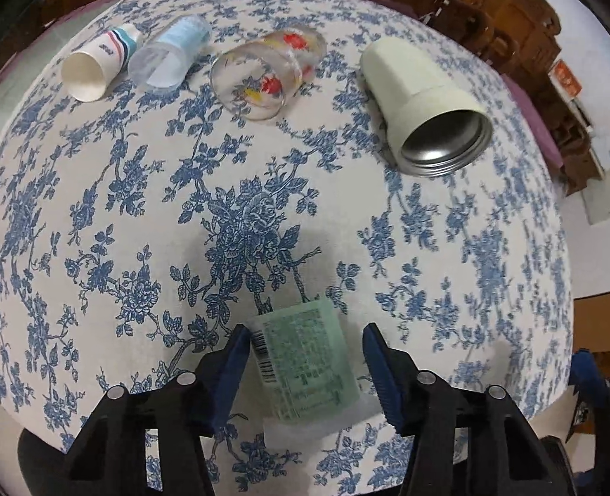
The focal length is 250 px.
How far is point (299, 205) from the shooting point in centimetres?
17.7

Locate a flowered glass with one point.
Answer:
[267, 74]

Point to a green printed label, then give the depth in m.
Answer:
(305,356), 0.107 m

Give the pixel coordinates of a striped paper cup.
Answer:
(97,63)

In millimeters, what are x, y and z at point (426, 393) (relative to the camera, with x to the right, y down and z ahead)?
(39, 46, 65)

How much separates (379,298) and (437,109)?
139 millimetres

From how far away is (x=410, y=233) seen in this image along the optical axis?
19.3 cm

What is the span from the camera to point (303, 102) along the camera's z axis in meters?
0.206

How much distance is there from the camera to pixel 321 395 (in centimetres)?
10.2

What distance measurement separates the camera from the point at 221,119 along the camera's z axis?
0.183m

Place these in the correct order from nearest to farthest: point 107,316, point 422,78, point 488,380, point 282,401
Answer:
point 282,401 < point 107,316 < point 422,78 < point 488,380

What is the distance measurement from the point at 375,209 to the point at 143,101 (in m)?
0.233

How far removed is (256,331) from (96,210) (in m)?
0.153

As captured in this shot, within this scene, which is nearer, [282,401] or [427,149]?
[282,401]

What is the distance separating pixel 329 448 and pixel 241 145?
0.761 feet

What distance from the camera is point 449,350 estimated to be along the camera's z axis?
175mm

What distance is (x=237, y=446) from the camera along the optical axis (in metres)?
0.124

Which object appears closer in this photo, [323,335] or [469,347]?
[323,335]

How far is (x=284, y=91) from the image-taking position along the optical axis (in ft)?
0.529

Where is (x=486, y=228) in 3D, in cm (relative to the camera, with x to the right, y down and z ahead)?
(19.4, -2.5, 22.1)

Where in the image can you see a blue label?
(184, 34)

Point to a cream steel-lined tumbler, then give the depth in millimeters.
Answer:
[422, 103], 142 millimeters
